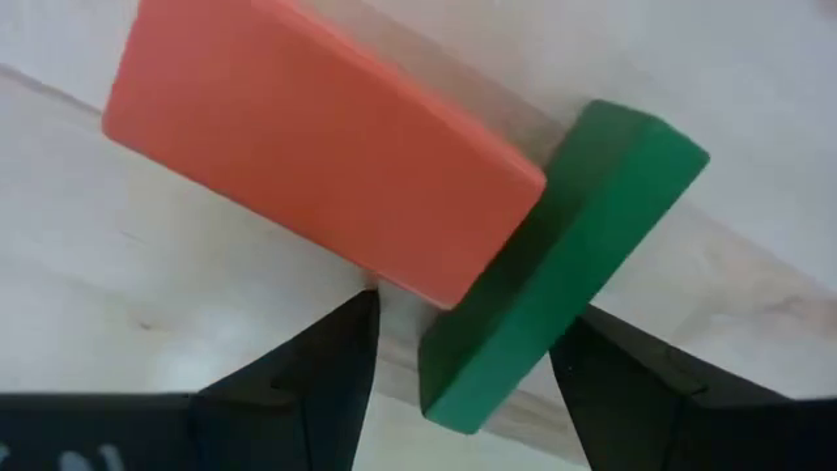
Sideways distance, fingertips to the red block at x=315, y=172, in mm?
Approximately 26 millimeters to the left.

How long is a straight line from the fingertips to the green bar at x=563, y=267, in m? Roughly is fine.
0.04 meters in a straight line.

